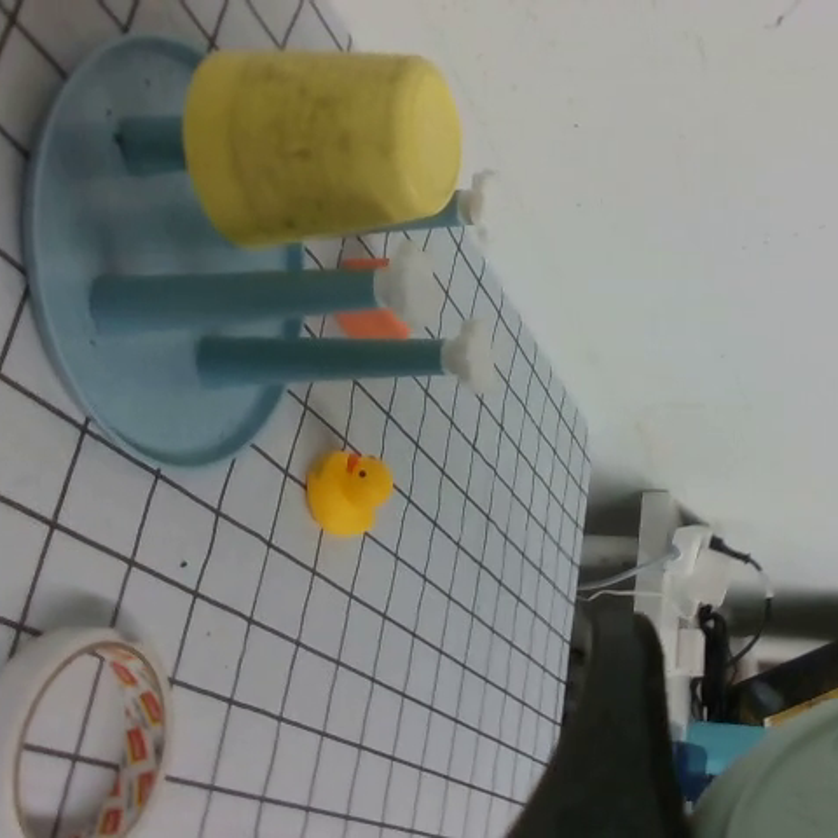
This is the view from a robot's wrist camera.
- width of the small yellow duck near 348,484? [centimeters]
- I'd estimate 4.2 centimeters.
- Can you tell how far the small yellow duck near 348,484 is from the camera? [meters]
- Maybe 0.546 meters.
